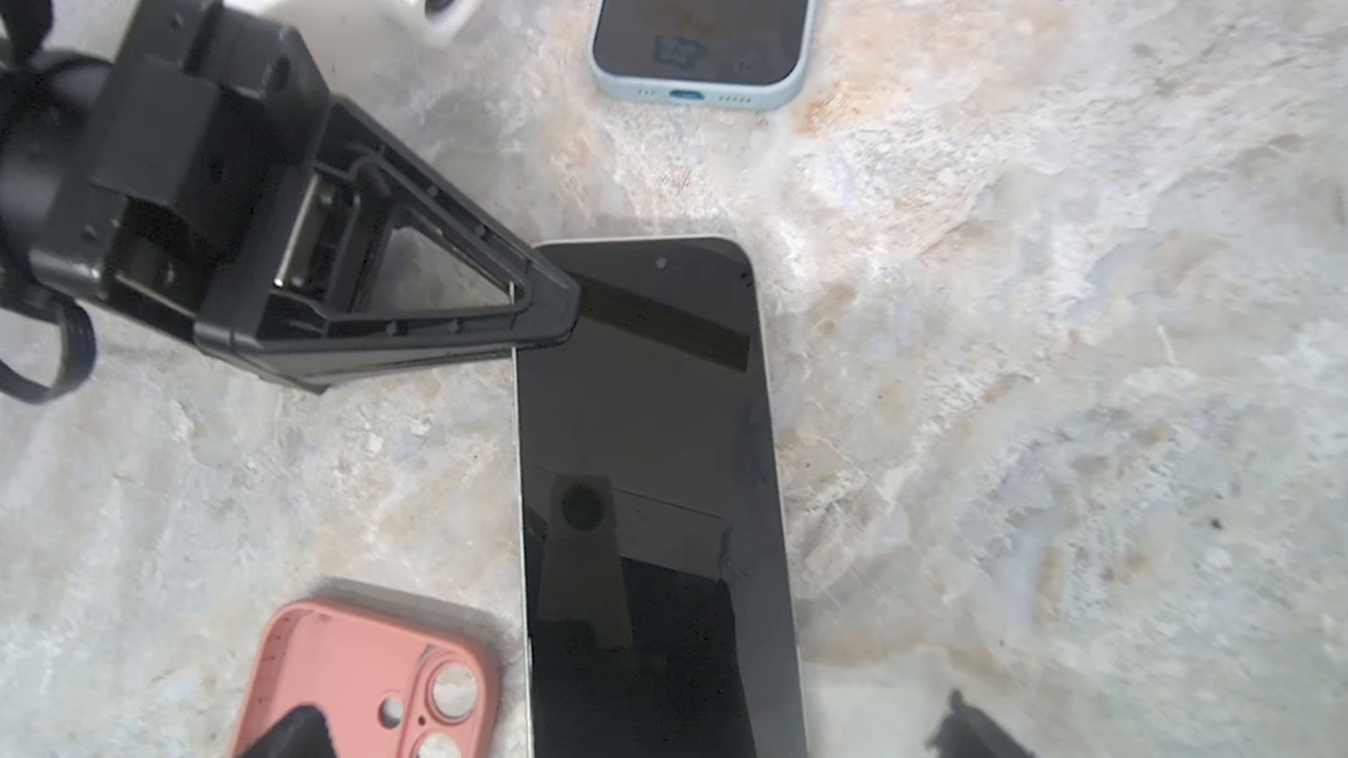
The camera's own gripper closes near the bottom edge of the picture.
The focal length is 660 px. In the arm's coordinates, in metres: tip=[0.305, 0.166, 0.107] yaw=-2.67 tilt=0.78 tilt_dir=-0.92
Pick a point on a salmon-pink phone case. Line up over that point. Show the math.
Salmon-pink phone case: pixel (345, 658)
Going straight down, the gripper lands at: (682, 674)
Gap right in the picture ≈ -0.102 m
Gap up in the picture ≈ 0.002 m
Picture right, in the arm's axes = (cos(yaw), sin(yaw)) = (cos(-2.67), sin(-2.67)) = (-0.891, -0.454)
Picture up, in the arm's axes = (-sin(yaw), cos(yaw)) = (0.454, -0.891)
Move = gap right × picture right + gap up × picture up = -0.102 × (-0.891, -0.454) + 0.002 × (0.454, -0.891) = (0.092, 0.045) m
New position = tip + move = (0.305, 0.166) + (0.092, 0.045) = (0.397, 0.211) m
Distance to move = √(0.092² + 0.045²) = 0.102 m
Already lined up (within 0.02 m)? 0.102 ≥ 0.02, so no
